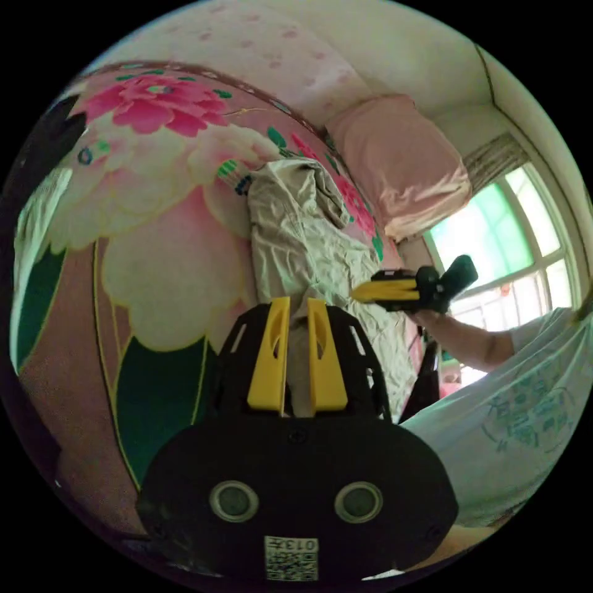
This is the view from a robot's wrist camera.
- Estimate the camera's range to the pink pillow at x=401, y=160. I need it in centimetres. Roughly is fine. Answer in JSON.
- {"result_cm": 76}
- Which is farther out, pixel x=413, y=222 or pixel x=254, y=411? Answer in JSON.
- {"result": "pixel x=413, y=222"}
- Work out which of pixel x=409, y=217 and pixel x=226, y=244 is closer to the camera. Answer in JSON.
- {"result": "pixel x=226, y=244"}
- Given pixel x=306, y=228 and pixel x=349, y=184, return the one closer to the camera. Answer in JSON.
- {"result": "pixel x=306, y=228"}
